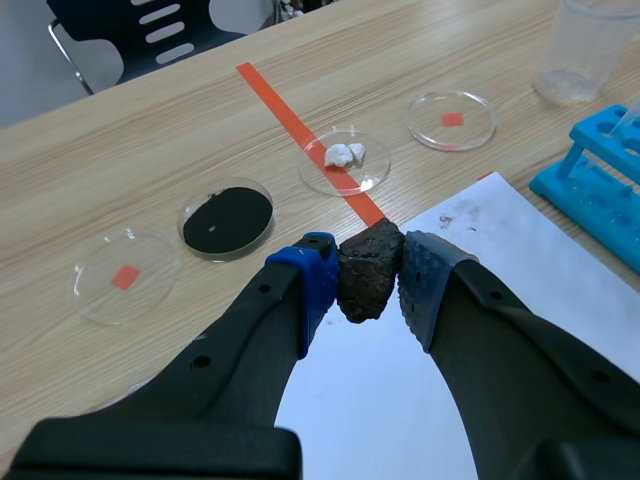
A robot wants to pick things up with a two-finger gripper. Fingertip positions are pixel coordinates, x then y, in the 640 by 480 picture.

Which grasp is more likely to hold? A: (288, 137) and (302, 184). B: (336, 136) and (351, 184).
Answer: B

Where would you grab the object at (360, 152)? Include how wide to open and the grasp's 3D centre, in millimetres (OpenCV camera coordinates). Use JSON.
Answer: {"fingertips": [[308, 159], [382, 159]], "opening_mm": 71, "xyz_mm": [21, -85, 382]}

